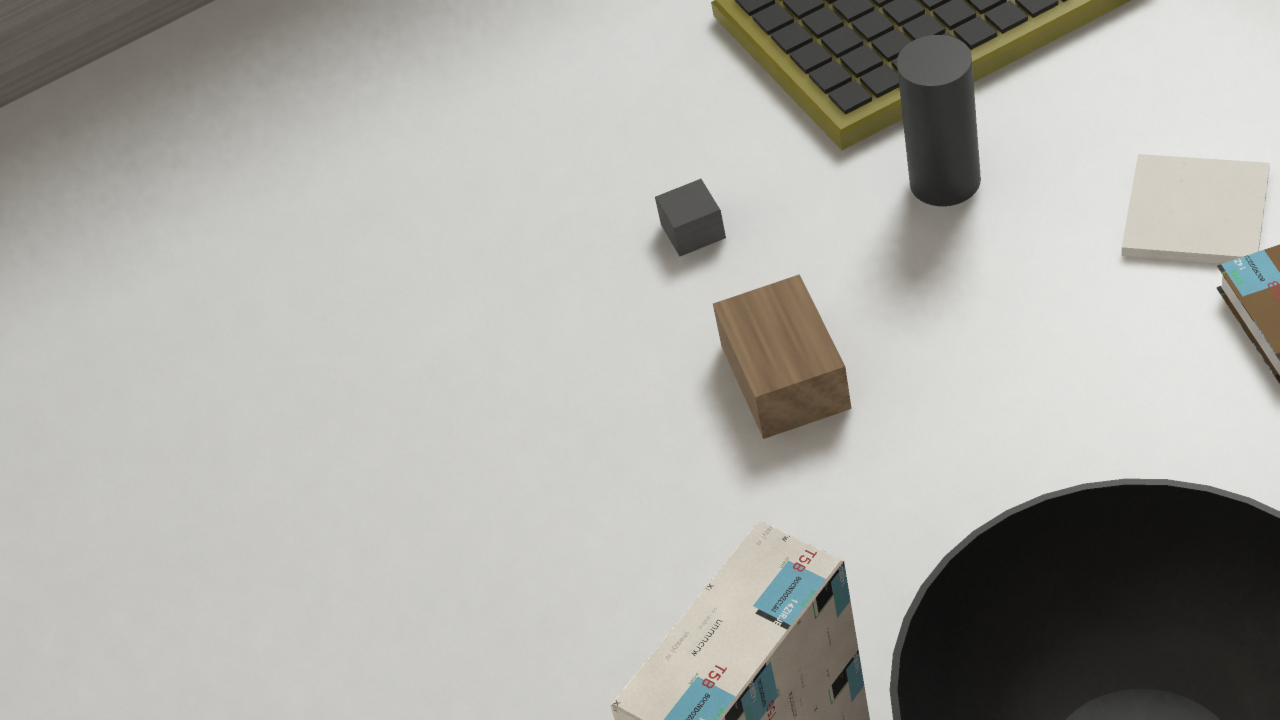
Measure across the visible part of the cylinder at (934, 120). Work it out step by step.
True size ≈ 3.4 cm
Edge pixels: (903, 123), (975, 117)
Size in the image = √((975 − 903)² + (123 − 117)²) = 72 px
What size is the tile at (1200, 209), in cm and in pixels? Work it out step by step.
True size ≈ 6.2 cm
Edge pixels: (1129, 204), (1263, 214)
Size in the image = √((1263 − 1129)² + (214 − 204)²) = 134 px
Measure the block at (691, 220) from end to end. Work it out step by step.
True size ≈ 3.2 cm
Edge pixels: (678, 187), (702, 247)
Size in the image = √((702 − 678)² + (247 − 187)²) = 65 px
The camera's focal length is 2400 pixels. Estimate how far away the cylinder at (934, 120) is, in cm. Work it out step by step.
Depth = focal length × true size / size in the image = 2400 × 3.4 / 72 = 113.3 cm
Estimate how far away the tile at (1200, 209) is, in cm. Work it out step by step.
Depth = focal length × true size / size in the image = 2400 × 6.2 / 134 = 111.0 cm
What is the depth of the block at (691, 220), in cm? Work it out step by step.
Depth = focal length × true size / size in the image = 2400 × 3.2 / 65 = 118.2 cm
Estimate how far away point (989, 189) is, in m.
1.179
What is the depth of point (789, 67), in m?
1.239
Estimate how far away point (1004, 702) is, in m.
0.973
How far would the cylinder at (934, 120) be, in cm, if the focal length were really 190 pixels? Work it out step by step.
Depth = focal length × true size / size in the image = 190 × 3.4 / 72 = 9.0 cm
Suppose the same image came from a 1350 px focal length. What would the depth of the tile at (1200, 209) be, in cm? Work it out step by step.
Depth = focal length × true size / size in the image = 1350 × 6.2 / 134 = 62.5 cm
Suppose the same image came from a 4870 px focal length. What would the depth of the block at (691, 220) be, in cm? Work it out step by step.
Depth = focal length × true size / size in the image = 4870 × 3.2 / 65 = 239.8 cm
